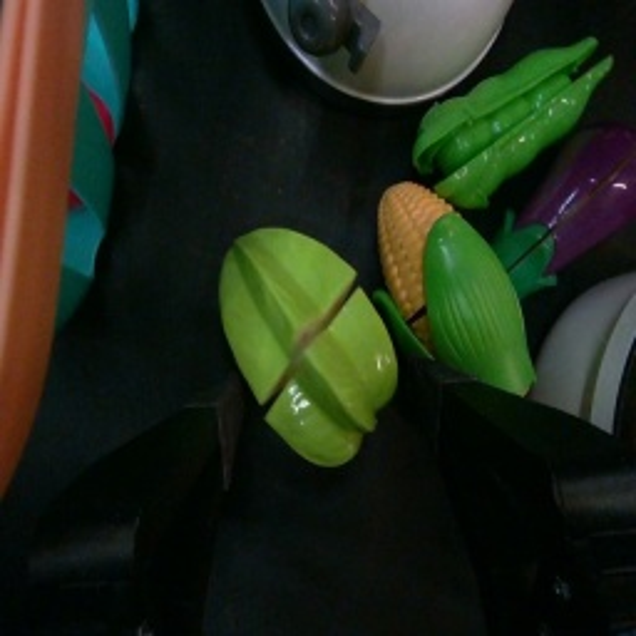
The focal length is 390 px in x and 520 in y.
### So is the spot at pixel 376,142 further from the camera than 10 cm, would you say?
[1] No
[2] Yes
[2] Yes

### Could you check if the spot at pixel 592,493 is closer to the camera than 5 cm?
[1] Yes
[2] No
[2] No

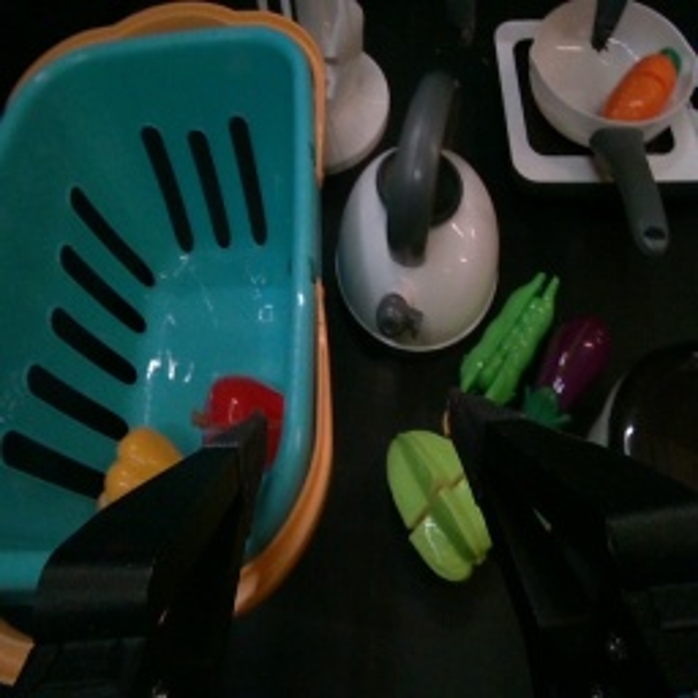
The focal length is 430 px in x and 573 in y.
### So is the spot at pixel 647,565 further from the camera than 13 cm, would you say?
[1] No
[2] Yes
[1] No

### Could you check if the spot at pixel 64,573 is closer to the camera than 9.1 cm?
[1] Yes
[2] No
[1] Yes

